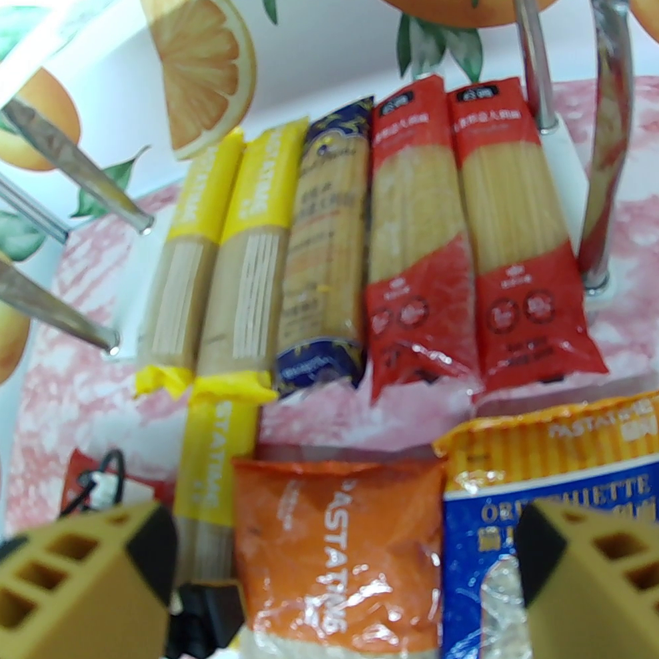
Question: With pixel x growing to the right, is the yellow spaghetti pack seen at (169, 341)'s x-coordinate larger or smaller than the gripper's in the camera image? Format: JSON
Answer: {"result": "smaller"}

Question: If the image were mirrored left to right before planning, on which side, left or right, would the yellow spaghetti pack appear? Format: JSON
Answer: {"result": "right"}

